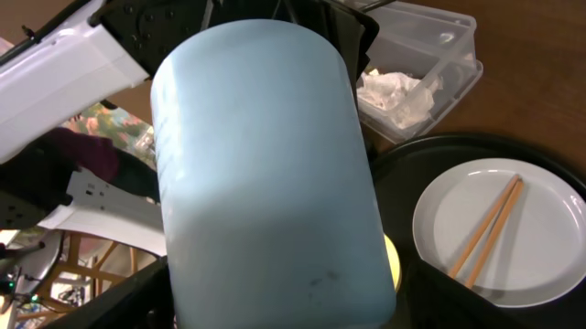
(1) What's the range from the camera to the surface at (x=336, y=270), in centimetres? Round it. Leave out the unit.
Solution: 7
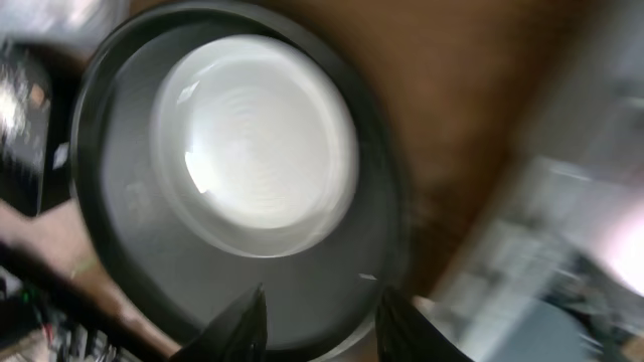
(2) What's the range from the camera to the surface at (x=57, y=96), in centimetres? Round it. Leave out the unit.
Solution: 33
